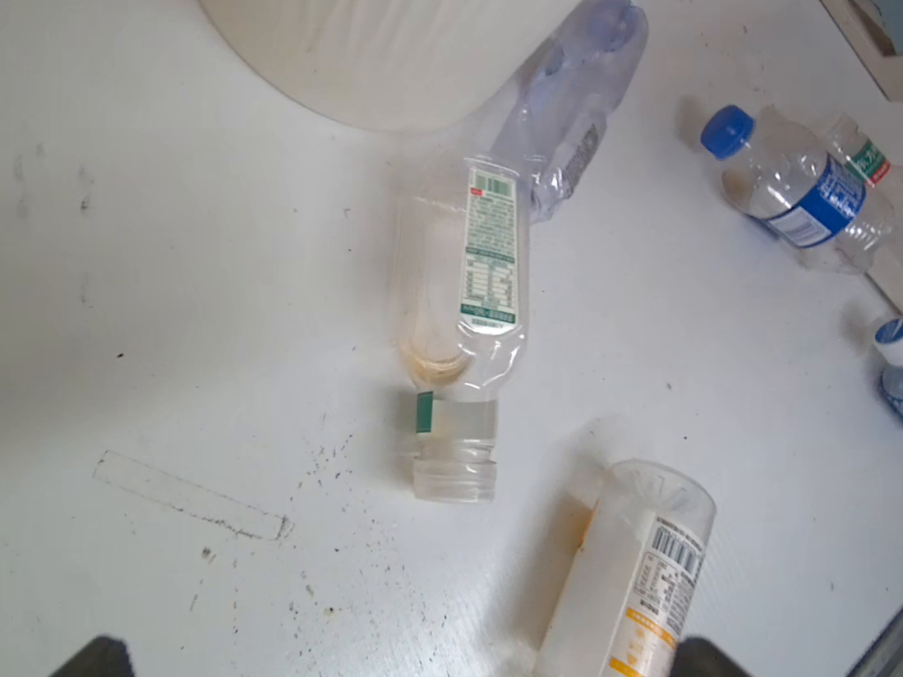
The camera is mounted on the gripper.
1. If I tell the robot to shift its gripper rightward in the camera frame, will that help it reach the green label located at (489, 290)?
yes
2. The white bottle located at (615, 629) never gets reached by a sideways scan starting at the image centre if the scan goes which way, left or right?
left
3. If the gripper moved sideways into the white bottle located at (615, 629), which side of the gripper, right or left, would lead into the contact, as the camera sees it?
right
